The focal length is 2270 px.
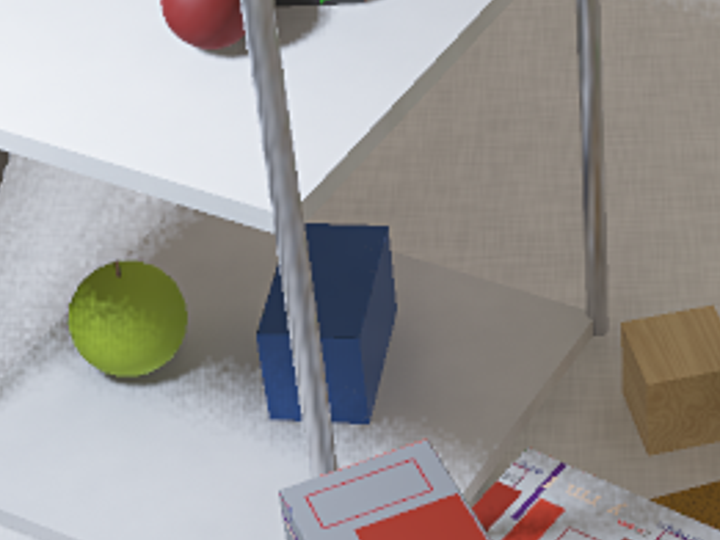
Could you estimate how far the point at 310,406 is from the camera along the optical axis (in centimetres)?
96.8

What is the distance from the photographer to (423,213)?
4.424 feet

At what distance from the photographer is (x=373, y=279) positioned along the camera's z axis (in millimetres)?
1188

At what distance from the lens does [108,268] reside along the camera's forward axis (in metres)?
1.221

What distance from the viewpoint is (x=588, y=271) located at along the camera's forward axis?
1219 millimetres
